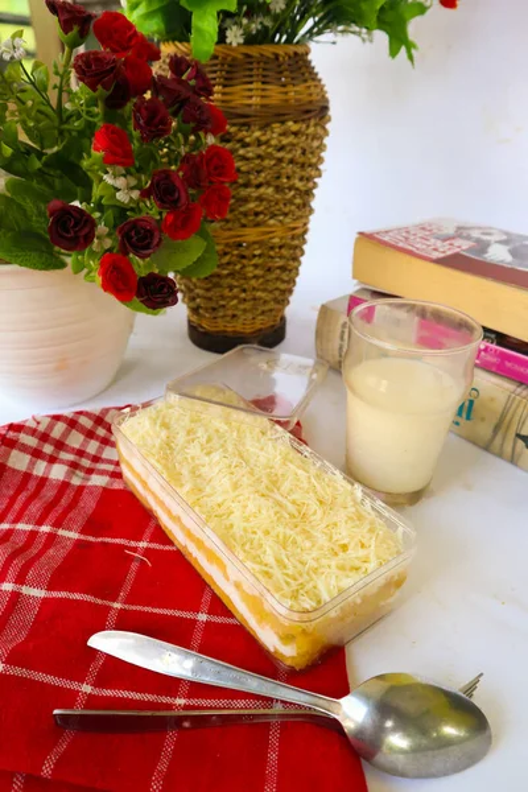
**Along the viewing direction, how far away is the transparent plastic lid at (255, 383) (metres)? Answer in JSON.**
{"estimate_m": 0.542}

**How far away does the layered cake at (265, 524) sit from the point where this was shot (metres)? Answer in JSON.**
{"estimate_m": 0.398}

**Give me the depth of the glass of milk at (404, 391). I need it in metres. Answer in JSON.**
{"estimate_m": 0.447}

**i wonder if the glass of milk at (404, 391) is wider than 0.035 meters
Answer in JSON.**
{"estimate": true}

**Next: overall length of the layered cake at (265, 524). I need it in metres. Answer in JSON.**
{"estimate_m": 0.158}

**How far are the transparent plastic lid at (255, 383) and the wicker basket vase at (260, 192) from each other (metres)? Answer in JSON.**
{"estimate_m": 0.125}

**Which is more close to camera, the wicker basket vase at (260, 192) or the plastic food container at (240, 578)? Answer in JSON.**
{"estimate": "plastic food container"}

